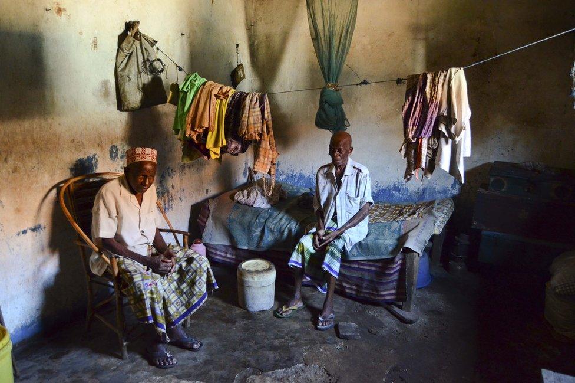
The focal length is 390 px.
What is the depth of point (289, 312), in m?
3.527
